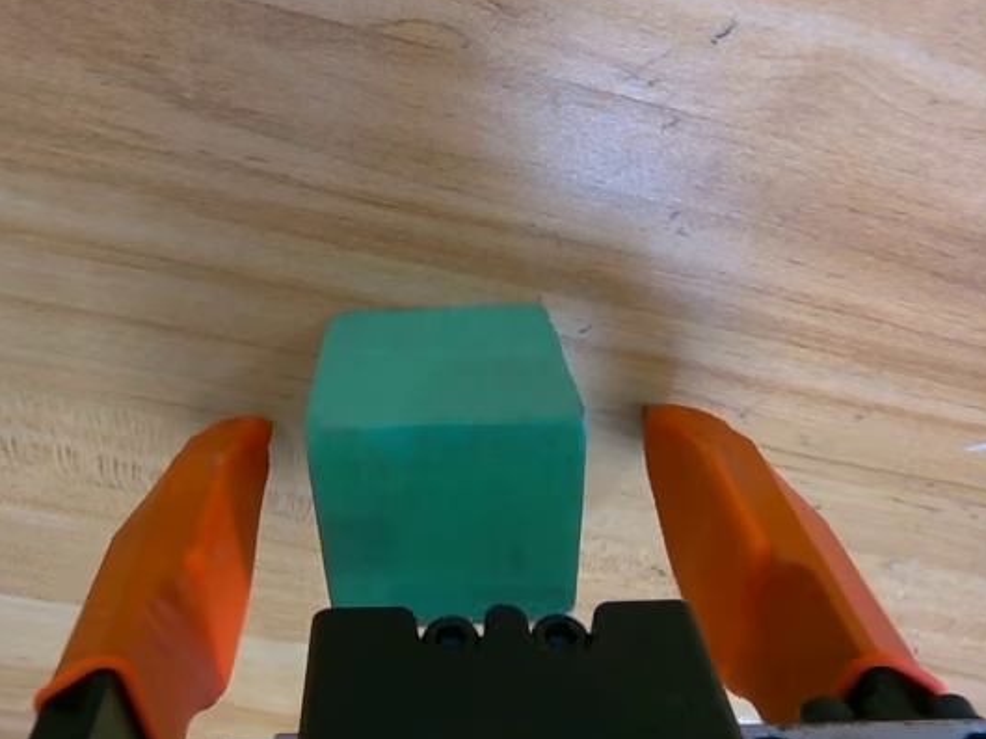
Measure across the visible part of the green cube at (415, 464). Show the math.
Physical size ≈ 3.9 cm
Endpoints: (310, 470), (584, 457)
Size in pixels = √((584 - 310)² + (470 - 457)²) = 274 px
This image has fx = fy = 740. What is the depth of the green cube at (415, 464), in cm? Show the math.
Distance from the camera = focal length · physical size / size in pixels = 740 · 3.9 / 274 = 10.5 cm
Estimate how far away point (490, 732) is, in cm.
6.7
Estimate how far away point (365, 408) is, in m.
0.107
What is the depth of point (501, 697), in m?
0.070
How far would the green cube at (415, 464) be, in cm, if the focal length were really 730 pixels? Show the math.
Distance from the camera = focal length · physical size / size in pixels = 730 · 3.9 / 274 = 10.4 cm
